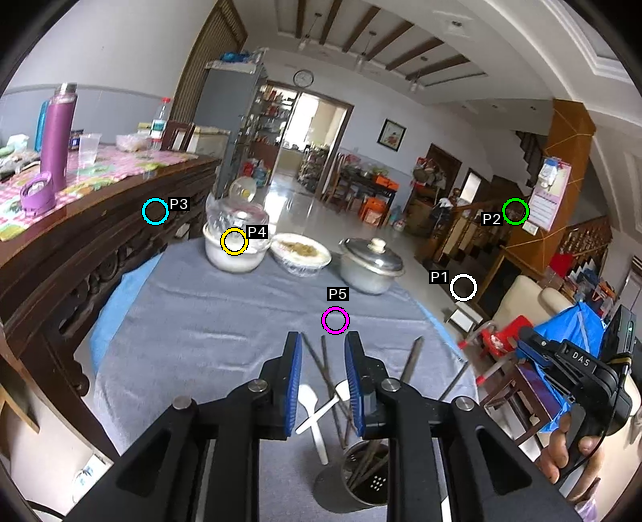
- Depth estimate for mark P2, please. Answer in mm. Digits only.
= 2930
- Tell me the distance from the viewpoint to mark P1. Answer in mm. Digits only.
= 2617
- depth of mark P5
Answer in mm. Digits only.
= 567
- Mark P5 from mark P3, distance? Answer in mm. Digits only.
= 513
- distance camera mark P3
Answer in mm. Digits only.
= 488
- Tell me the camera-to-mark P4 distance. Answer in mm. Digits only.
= 533
